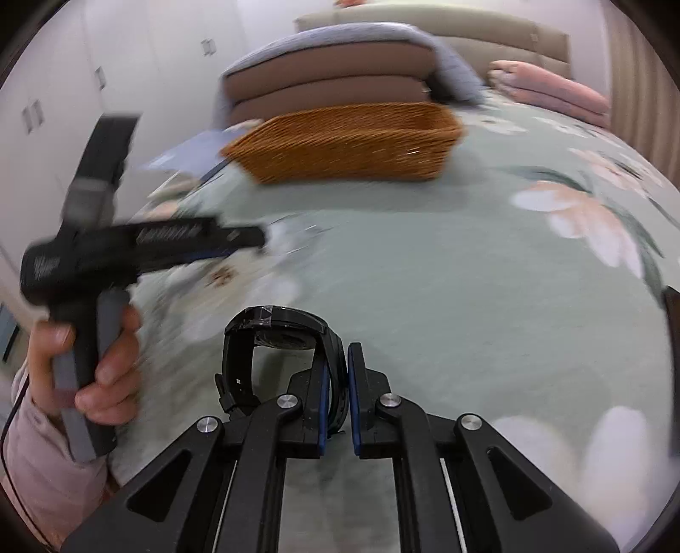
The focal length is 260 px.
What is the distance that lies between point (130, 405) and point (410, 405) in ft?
0.575

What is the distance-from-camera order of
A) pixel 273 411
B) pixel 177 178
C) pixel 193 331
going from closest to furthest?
pixel 273 411, pixel 193 331, pixel 177 178

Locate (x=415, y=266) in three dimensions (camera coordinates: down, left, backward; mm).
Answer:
(-11, -53, -178)

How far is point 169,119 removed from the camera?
988mm

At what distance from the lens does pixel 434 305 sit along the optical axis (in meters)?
0.153

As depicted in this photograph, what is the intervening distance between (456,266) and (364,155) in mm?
150

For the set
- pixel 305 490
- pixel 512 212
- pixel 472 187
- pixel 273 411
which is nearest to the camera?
pixel 273 411

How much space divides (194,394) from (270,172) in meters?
0.259

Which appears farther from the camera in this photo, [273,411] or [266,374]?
[266,374]

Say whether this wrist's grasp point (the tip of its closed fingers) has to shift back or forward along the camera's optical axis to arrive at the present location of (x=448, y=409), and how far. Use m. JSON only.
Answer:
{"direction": "back", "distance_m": 0.019}

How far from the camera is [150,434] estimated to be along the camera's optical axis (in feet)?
0.385

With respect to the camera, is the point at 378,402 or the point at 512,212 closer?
the point at 378,402

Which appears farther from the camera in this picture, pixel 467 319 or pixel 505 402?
pixel 467 319

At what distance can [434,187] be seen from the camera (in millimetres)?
250

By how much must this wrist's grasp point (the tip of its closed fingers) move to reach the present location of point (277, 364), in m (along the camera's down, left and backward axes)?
(0.011, 0.037, -0.016)

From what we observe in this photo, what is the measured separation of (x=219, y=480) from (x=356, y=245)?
0.181 meters

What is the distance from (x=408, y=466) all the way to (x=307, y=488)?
0.077m

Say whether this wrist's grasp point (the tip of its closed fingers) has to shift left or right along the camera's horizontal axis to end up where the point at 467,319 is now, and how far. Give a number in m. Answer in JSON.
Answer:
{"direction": "right", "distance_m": 0.075}

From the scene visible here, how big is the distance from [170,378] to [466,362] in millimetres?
190

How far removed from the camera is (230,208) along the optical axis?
296 millimetres

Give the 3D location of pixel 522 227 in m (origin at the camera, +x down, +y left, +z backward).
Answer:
(-0.049, -0.164, -0.187)

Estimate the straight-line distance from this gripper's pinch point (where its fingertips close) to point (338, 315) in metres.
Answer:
0.036

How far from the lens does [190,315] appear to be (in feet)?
0.605

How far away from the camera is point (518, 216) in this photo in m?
0.198

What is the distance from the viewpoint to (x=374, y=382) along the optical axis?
0.089 meters

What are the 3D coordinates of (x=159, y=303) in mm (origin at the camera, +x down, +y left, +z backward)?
(19, 167, -201)

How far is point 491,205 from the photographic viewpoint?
0.214 meters
